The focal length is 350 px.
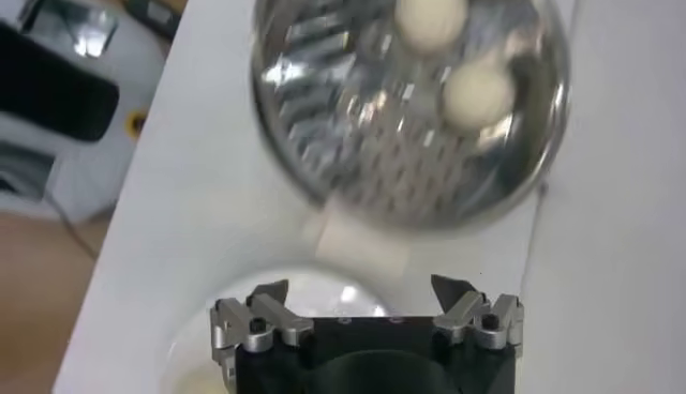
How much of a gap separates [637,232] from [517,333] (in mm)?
601

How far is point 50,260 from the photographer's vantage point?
0.984m

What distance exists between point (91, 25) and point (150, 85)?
200mm

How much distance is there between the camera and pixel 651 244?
0.599 meters

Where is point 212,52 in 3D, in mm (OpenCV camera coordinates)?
(-178, -201, 469)

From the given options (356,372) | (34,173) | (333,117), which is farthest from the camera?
(34,173)

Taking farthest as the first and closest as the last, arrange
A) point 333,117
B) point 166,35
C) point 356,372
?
point 166,35, point 333,117, point 356,372

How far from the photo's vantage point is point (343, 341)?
15.0 cm

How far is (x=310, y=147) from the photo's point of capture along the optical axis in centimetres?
34.0

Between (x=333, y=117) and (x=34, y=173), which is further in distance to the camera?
(x=34, y=173)

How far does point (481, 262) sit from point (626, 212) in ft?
0.909

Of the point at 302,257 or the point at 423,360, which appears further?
the point at 302,257

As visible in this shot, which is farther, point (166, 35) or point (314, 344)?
point (166, 35)

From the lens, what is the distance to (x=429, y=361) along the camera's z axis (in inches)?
5.27

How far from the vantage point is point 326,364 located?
133mm

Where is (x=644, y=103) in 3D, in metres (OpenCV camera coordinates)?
(0.497, -0.167, 0.580)

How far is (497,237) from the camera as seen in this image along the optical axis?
54.9 centimetres

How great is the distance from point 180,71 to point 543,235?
0.587m

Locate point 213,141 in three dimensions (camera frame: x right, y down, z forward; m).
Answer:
(-0.173, -0.081, 0.461)

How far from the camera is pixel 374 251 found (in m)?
0.297

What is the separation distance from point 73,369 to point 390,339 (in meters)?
0.441

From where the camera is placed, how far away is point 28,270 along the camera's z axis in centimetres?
97.5

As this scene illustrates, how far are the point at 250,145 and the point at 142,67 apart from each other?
0.666 meters
